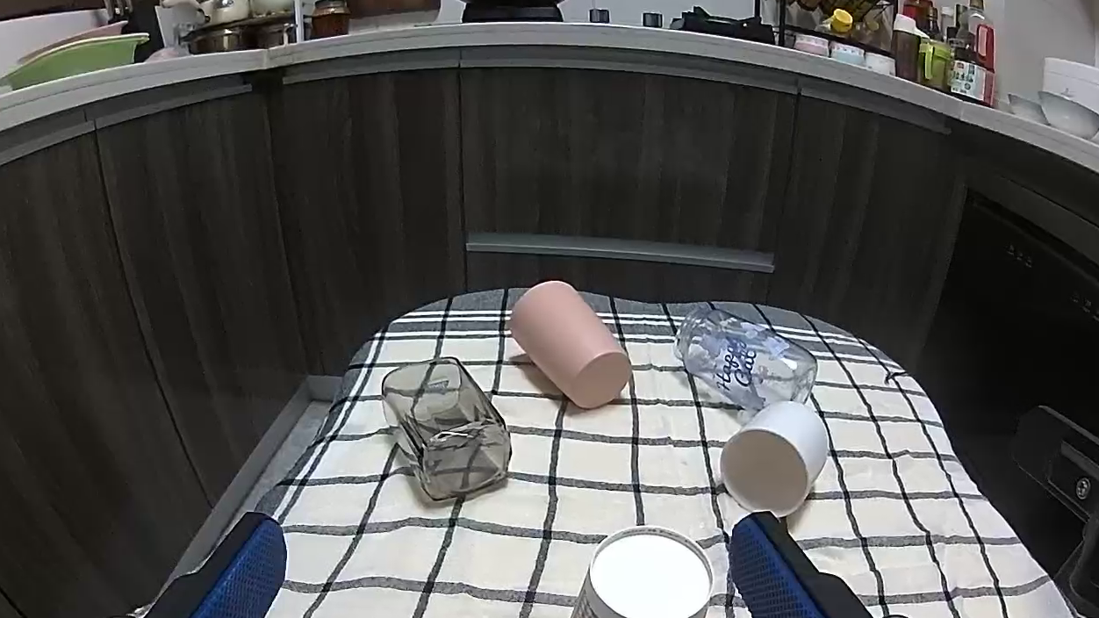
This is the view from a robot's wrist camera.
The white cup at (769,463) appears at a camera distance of 0.324 m.
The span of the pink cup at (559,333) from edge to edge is 0.064 m.
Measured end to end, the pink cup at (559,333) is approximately 0.122 m.
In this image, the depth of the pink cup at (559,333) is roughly 0.447 m.
